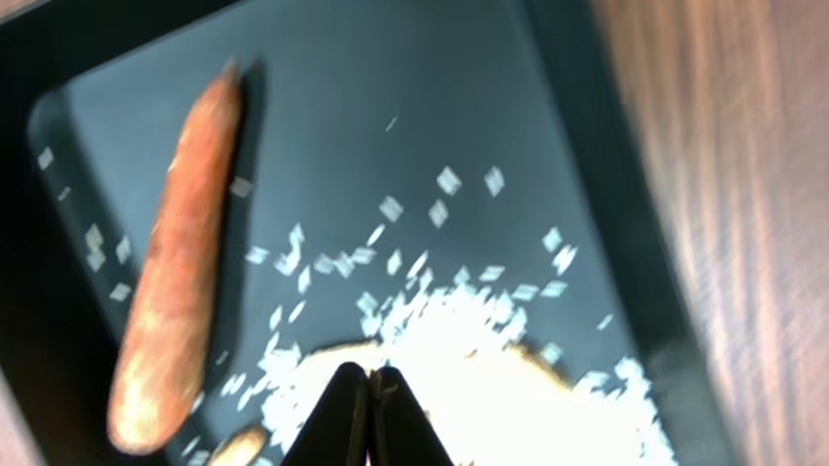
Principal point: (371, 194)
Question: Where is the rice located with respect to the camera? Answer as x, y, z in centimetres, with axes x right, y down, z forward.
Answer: (4.4, 6.1, 18.0)

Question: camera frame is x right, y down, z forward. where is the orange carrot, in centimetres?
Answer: (-6.2, 2.4, 17.8)

